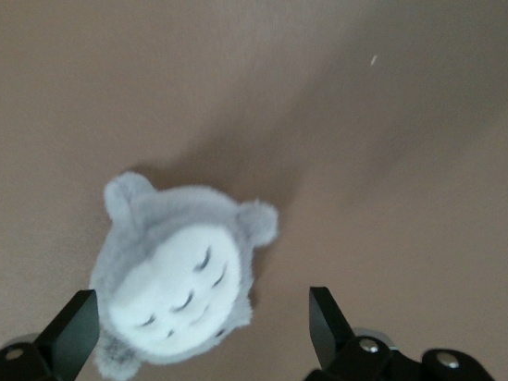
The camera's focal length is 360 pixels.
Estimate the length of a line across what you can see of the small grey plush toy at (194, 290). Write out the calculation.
Physical size ≈ 9.7 cm
Edge pixels: (94, 271), (249, 301)
Size in the image = √((249 - 94)² + (301 - 271)²) = 158 px
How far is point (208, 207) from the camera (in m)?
0.20
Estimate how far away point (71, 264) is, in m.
0.23
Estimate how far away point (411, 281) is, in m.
0.23
